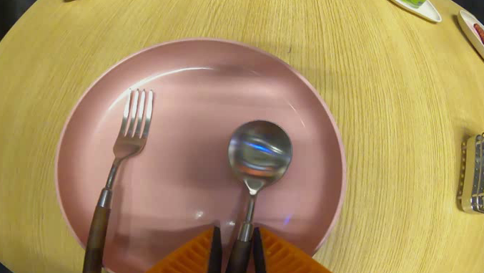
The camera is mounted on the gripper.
[request] Depth reading at the fork at (x=130, y=141)? Give it in millimeters.
[reply] 165 mm
[request] Depth reading at point (x=64, y=91)? Give it in millimeters.
[reply] 189 mm
[request] Depth reading at point (x=200, y=71)? Give it in millimeters.
[reply] 188 mm
[request] Depth reading at the spoon at (x=260, y=157)? Give it in millimeters.
[reply] 154 mm
[request] Depth reading at the pink plate at (x=203, y=78)? Give it in millimeters.
[reply] 187 mm
